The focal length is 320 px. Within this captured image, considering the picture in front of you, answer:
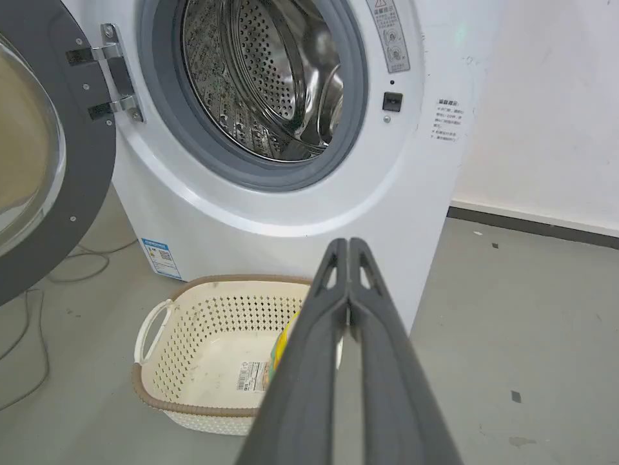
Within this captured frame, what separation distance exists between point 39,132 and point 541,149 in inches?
40.02

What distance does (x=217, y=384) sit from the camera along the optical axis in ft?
1.942

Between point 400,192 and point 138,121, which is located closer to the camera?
point 400,192

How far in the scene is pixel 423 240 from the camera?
45.9cm

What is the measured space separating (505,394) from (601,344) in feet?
0.937

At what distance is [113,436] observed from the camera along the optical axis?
1.762ft

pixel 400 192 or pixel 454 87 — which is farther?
pixel 400 192

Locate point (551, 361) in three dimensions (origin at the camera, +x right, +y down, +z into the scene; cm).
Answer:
(49.8, 26.7, 59.5)

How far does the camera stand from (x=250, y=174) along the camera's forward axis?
0.533 metres

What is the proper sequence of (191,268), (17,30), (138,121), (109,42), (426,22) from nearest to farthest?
(426,22) → (17,30) → (109,42) → (138,121) → (191,268)

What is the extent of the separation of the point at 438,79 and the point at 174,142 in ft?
1.389

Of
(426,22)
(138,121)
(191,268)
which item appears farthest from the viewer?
(191,268)

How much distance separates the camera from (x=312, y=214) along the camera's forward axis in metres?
0.527

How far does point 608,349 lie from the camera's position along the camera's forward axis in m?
0.604

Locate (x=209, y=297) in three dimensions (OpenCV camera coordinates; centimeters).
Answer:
(-18.8, 12.3, 61.9)

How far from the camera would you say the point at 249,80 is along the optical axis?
784 mm

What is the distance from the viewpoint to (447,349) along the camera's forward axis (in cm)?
63.4

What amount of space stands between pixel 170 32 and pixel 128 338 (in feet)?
1.916

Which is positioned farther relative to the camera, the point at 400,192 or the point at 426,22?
the point at 400,192

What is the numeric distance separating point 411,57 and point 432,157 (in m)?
0.117

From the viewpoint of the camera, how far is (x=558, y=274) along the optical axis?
0.779m

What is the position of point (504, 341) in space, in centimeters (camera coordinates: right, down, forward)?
(41.9, 23.5, 63.8)

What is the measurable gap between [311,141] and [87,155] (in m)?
0.516
